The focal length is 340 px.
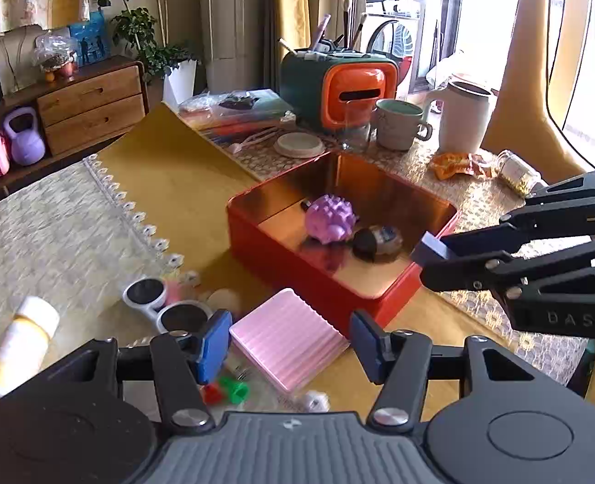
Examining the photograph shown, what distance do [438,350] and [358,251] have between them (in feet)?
0.913

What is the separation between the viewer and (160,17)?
4.403 feet

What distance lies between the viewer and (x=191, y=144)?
52.0cm

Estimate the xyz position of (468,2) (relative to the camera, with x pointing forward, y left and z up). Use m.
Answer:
(2.081, -1.442, 1.979)

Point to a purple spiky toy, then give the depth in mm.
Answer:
[330, 219], 342 mm

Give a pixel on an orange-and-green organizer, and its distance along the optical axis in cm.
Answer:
[338,85], 53.5 cm

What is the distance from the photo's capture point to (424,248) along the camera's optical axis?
0.597 ft

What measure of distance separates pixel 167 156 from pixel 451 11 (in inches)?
111.45

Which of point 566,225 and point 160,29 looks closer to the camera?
point 566,225

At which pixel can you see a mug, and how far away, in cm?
(400, 124), 53.9 cm

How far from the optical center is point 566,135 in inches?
30.70

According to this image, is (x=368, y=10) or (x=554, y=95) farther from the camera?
(x=368, y=10)

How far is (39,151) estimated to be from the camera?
1.169 metres

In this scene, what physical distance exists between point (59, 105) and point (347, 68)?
130.2cm

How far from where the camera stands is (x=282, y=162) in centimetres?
52.8

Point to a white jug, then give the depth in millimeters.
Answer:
(464, 115), 511 millimeters

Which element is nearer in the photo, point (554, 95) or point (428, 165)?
point (428, 165)

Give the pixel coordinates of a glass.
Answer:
[356,131]

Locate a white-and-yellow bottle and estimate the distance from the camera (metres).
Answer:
[22, 346], 0.214 metres

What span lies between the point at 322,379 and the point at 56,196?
1.559 ft

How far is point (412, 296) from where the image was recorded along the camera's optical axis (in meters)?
0.328

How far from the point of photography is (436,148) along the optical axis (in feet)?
1.963

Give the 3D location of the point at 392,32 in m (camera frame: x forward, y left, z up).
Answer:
(1.815, -0.605, 1.312)
